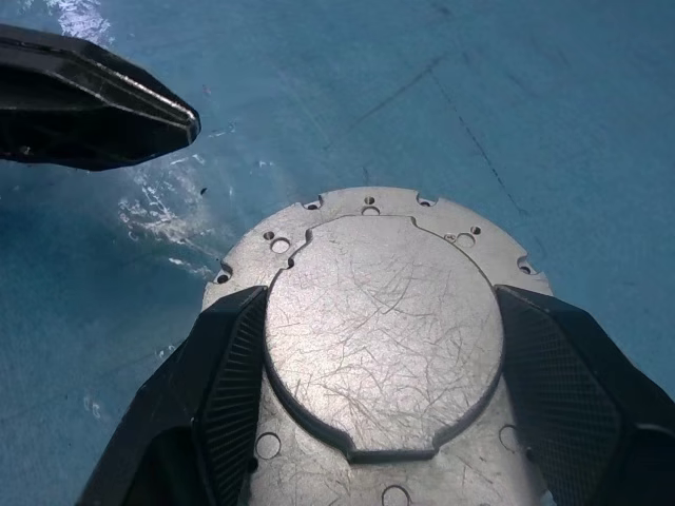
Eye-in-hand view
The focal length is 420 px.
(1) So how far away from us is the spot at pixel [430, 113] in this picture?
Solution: 7.8 inches
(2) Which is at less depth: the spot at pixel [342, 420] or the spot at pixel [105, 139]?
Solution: the spot at pixel [342, 420]
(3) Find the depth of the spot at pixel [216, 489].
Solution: 2.6 inches
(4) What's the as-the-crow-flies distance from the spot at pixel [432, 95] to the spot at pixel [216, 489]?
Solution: 7.6 inches
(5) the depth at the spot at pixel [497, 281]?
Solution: 4.2 inches
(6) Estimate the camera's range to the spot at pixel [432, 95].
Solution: 8.0 inches
